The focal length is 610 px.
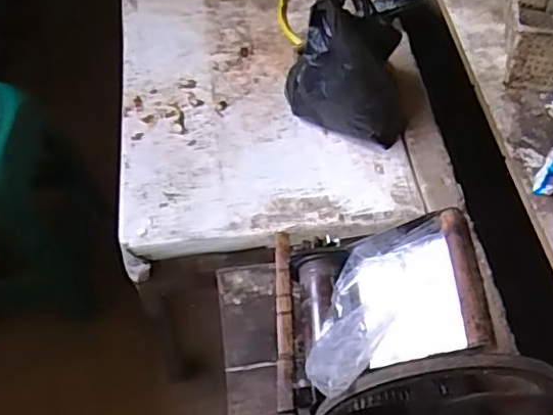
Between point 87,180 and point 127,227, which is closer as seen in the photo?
point 127,227

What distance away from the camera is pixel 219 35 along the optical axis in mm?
1435

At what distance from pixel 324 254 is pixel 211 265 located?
1.441ft

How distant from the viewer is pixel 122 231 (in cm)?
108.8

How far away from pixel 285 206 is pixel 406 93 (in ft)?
1.21

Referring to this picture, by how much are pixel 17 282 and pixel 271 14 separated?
85.3 cm

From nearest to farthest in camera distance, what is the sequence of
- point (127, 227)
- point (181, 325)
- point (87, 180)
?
point (127, 227) < point (181, 325) < point (87, 180)

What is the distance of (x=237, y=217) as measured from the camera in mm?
1098

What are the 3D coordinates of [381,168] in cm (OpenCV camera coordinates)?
(20.4, -7.6, 116.8)

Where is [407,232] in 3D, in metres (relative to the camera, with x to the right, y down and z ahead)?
(0.154, 0.030, 0.708)

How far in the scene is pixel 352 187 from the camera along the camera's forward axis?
1.12 meters

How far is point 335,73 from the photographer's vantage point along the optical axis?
1.11 meters

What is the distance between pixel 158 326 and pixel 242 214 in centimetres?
55.6

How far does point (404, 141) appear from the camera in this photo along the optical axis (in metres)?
1.20

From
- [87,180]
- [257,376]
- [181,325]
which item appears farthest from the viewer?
[87,180]

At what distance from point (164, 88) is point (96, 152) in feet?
1.61

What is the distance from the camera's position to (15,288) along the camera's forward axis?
1.48 meters

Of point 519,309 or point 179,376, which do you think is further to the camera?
point 179,376

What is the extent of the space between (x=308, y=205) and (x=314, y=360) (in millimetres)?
545

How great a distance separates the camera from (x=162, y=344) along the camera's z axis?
1.51 m

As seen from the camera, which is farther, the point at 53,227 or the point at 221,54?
the point at 53,227

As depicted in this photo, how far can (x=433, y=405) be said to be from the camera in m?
0.61

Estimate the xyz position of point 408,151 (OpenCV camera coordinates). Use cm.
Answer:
(26.1, -11.0, 119.0)
